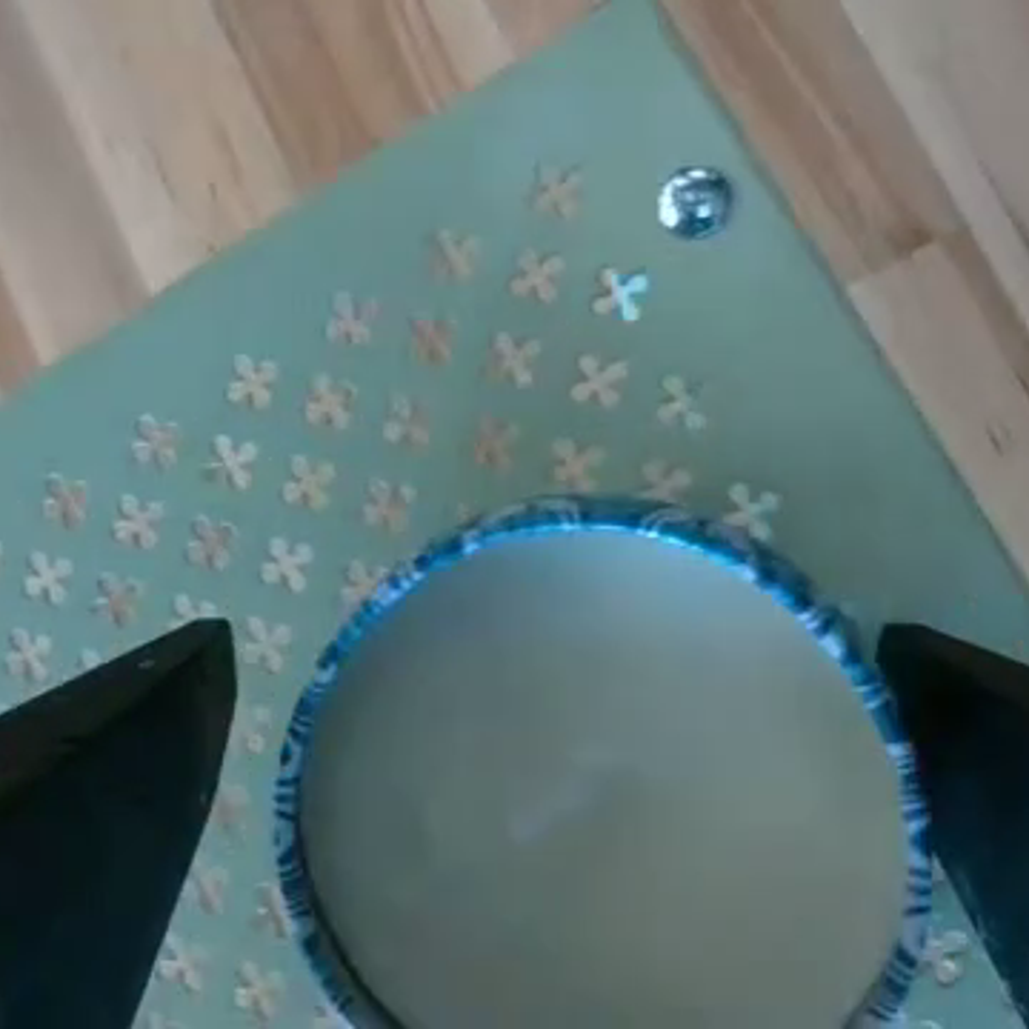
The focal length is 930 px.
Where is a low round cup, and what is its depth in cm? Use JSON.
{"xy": [593, 758], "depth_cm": 11.0}
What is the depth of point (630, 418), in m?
0.115
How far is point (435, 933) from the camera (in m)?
0.113
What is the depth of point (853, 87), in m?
0.256
